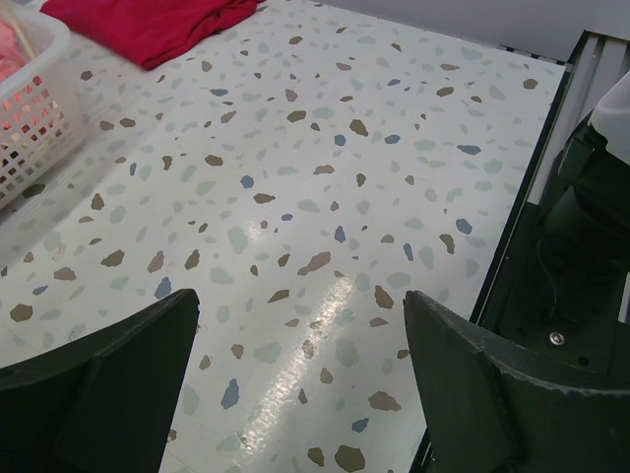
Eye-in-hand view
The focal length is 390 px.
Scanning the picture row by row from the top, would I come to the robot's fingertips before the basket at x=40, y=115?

No.

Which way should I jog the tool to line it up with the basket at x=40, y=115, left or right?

Compared with the jaws, the basket at x=40, y=115 is off to the left.

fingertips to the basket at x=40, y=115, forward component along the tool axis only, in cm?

The axial distance from the jaws to the basket at x=40, y=115 is 22.1 centimeters.

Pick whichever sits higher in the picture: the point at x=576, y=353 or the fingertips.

The fingertips are higher in the picture.

